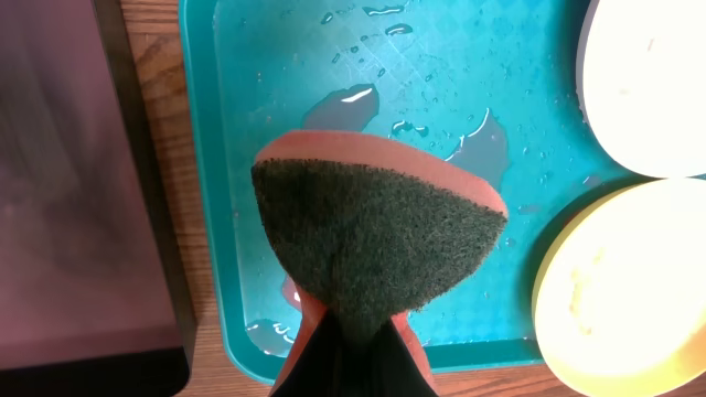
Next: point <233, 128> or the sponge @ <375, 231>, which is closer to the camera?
sponge @ <375, 231>

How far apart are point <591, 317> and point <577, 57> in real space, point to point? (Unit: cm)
20.9

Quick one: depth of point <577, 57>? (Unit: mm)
214

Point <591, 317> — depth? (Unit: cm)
29.4

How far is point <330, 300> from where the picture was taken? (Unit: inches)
3.2

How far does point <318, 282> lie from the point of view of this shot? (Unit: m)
0.080

